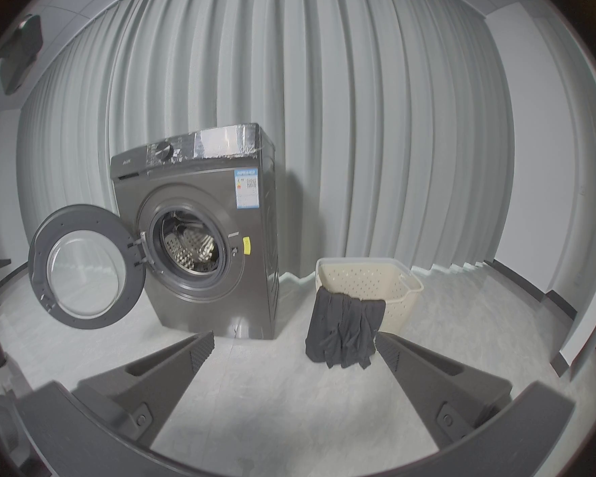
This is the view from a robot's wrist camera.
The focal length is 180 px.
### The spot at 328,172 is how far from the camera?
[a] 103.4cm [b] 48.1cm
[a] 103.4cm

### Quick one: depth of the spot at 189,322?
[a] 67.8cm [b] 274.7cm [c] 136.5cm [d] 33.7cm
[a] 67.8cm

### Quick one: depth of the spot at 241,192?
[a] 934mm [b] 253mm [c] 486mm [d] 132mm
[c] 486mm

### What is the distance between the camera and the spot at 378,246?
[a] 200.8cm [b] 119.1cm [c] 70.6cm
[b] 119.1cm

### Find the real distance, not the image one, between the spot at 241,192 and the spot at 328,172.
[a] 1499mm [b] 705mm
[b] 705mm

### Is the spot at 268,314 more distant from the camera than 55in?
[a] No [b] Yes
[a] No

